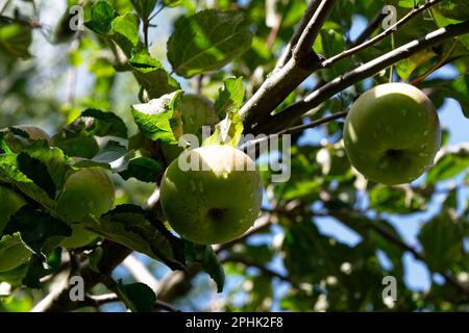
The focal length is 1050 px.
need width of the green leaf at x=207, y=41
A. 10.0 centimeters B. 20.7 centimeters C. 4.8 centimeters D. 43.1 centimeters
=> C
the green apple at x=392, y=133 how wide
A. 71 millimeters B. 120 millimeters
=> A
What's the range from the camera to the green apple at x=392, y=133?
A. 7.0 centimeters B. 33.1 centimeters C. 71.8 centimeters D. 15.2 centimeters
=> C
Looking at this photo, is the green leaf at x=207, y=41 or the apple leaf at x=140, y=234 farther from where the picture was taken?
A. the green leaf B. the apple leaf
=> A
